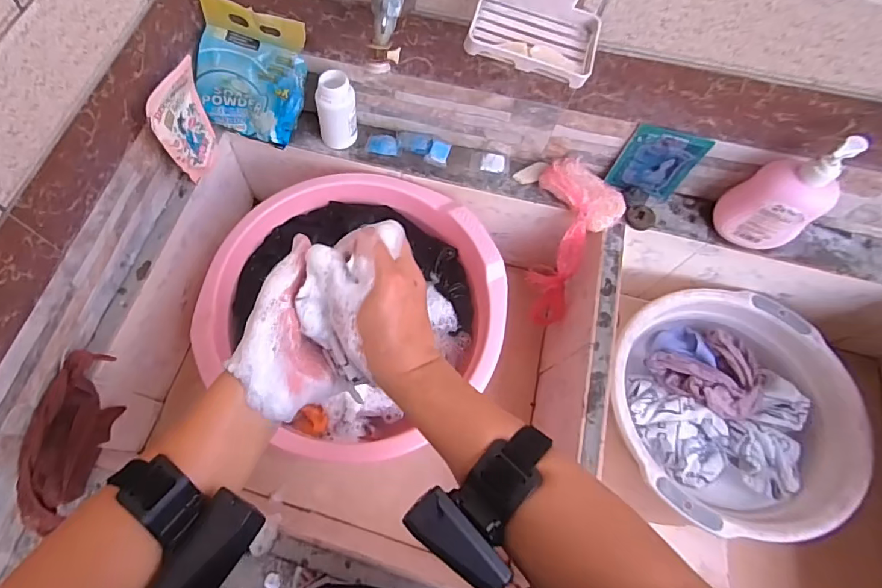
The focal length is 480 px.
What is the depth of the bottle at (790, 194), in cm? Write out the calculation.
Opposite edges: (723, 240), (868, 141)
Physical span ≈ 21.1 cm
Apparent span = √((868 - 723)² + (240 - 141)²) = 176 px
Distance from the camera = focal length × physical span / apparent span = 480 × 21.1 / 176 = 57.5 cm
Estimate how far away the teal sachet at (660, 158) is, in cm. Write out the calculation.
Opposite edges: (605, 178), (714, 141)
Physical span ≈ 15.4 cm
Apparent span = √((714 - 605)² + (178 - 141)²) = 115 px
Distance from the camera = focal length × physical span / apparent span = 480 × 15.4 / 115 = 64.3 cm
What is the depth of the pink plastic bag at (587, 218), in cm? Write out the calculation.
Opposite edges: (616, 189), (535, 321)
Physical span ≈ 22.7 cm
Apparent span = √((616 - 535)² + (321 - 189)²) = 155 px
Distance from the camera = focal length × physical span / apparent span = 480 × 22.7 / 155 = 70.3 cm
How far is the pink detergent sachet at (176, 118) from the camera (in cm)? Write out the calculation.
Opposite edges: (165, 77), (198, 181)
Physical span ≈ 15.2 cm
Apparent span = √((198 - 165)² + (181 - 77)²) = 109 px
Distance from the camera = focal length × physical span / apparent span = 480 × 15.2 / 109 = 66.9 cm
